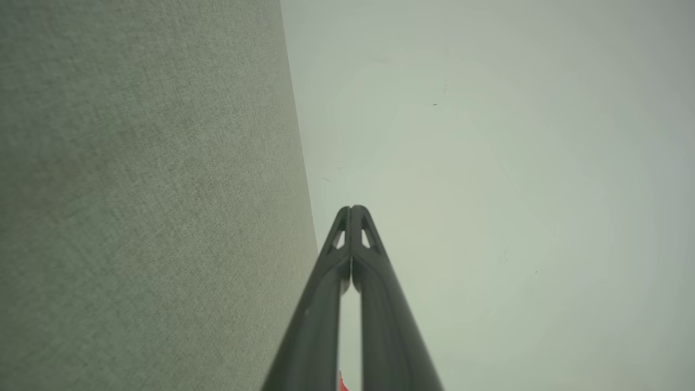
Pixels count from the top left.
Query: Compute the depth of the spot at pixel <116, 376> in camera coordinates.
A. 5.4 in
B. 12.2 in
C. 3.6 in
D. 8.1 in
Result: A
